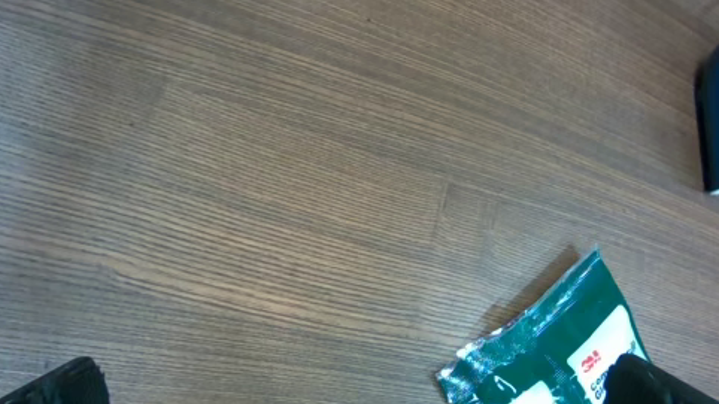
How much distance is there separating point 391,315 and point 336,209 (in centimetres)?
6.7

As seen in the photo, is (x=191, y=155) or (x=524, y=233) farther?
(x=524, y=233)

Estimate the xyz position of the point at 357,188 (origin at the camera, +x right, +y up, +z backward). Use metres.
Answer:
(-0.001, 0.007, -0.271)

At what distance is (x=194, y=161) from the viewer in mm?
241

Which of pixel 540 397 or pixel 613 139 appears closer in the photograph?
pixel 540 397

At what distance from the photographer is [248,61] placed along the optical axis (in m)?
0.26

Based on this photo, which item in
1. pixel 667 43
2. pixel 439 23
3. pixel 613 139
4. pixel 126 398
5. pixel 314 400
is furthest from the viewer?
pixel 667 43

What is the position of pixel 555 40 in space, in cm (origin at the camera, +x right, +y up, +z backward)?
(13.5, 11.1, -33.4)

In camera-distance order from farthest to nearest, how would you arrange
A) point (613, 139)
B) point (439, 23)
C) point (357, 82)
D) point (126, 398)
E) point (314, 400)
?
point (613, 139)
point (439, 23)
point (357, 82)
point (314, 400)
point (126, 398)

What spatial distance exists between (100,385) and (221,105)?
180mm

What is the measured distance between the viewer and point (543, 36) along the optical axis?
330 mm

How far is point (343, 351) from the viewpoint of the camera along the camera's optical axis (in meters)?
0.26

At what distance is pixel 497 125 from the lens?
309 mm

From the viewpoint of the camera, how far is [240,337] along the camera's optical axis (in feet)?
0.79

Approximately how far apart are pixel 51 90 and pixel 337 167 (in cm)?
14.1

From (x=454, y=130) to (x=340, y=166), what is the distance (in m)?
0.08

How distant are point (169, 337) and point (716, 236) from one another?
1.313ft

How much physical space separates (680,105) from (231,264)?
0.36m

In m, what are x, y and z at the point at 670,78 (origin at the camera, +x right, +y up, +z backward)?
(0.240, 0.095, -0.372)

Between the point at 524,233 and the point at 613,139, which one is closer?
the point at 524,233

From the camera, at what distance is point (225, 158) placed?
0.25 metres

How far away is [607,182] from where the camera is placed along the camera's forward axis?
1.111 feet

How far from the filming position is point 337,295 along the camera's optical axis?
26.1cm
